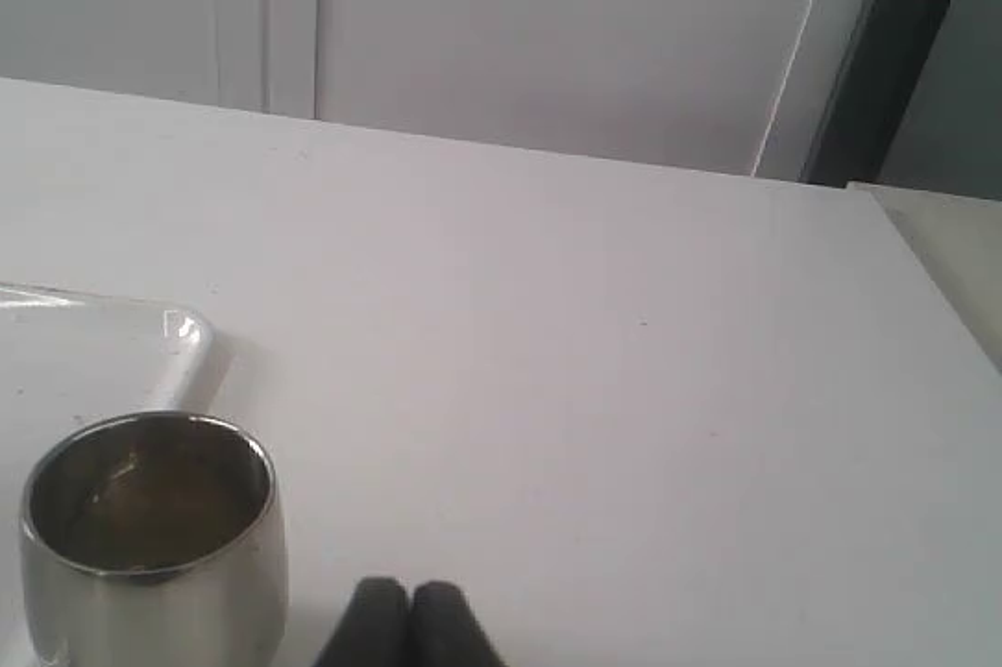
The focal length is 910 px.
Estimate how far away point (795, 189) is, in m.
0.683
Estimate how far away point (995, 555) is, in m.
0.382
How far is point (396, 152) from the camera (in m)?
0.700
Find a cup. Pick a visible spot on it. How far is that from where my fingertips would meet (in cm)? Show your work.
Where the fingertips would meet: pixel (403, 642), depth: about 12.0 cm
Cup: pixel (158, 629), depth: about 25.2 cm
Ahead = object depth - fingertip depth = 25.2 - 12.0 = 13.2 cm
Right of the fingertips: about -6.8 cm
Down from the fingertips: about 3.1 cm
Straight-line distance = sqrt(ahead^2 + right^2 + down^2) = sqrt(13.2^2 + (-6.8)^2 + 3.1^2) = 15.2 cm
